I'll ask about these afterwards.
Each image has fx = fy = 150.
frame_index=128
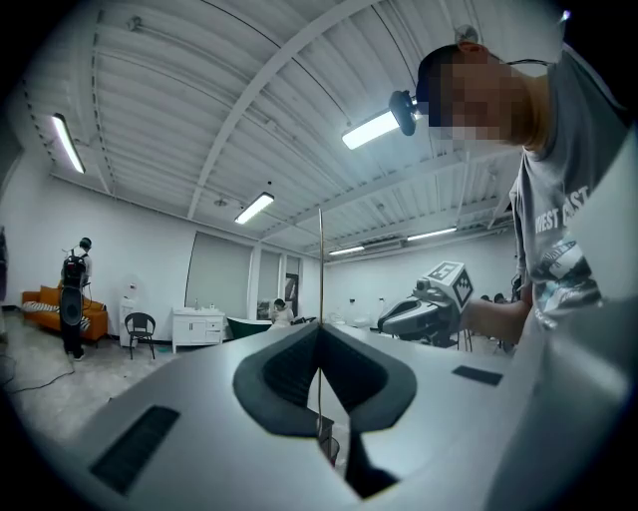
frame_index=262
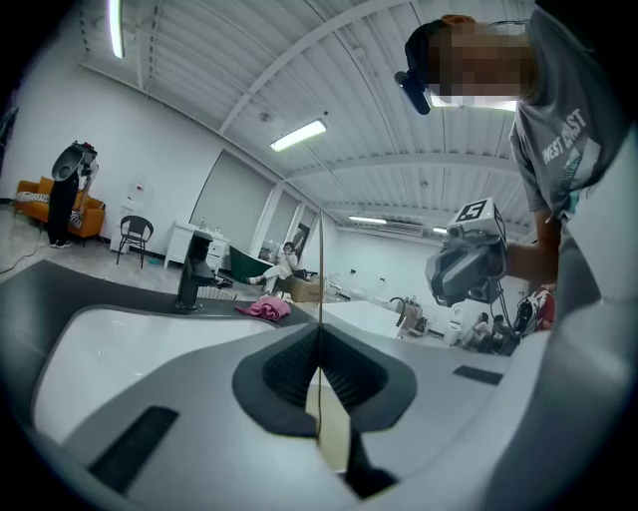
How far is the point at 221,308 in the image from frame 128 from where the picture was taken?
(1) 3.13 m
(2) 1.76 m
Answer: 1
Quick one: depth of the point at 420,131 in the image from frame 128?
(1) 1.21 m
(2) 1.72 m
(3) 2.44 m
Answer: 1
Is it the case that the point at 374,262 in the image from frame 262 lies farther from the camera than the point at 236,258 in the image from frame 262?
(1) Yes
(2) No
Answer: 1
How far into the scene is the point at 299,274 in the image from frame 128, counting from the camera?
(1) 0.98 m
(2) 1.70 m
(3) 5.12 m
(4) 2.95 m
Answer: 3
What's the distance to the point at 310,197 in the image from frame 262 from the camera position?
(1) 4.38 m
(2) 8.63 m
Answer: 1
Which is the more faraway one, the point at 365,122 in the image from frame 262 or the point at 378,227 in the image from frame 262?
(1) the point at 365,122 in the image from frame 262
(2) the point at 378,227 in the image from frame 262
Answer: 2
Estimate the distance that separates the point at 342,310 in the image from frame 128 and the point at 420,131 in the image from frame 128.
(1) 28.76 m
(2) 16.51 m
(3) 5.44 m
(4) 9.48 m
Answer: 3
